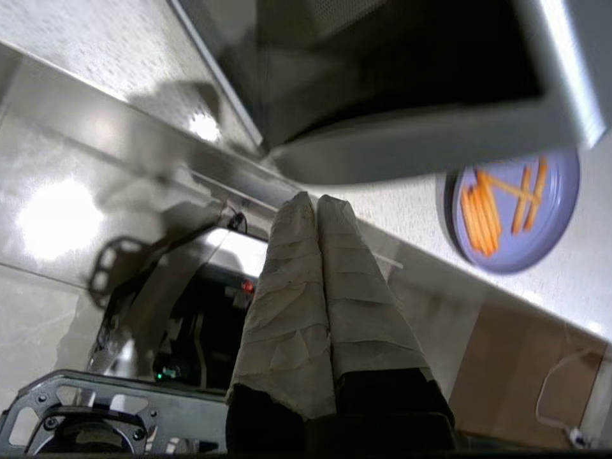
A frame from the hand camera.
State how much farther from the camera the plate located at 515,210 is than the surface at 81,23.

236 mm more distance.

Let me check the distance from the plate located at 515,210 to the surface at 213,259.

approx 688 mm

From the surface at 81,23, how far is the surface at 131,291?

About 763 mm, straight-line.

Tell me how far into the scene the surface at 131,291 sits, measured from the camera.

The surface at 131,291 sits about 962 mm away.

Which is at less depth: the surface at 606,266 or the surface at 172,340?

The surface at 606,266, I think.

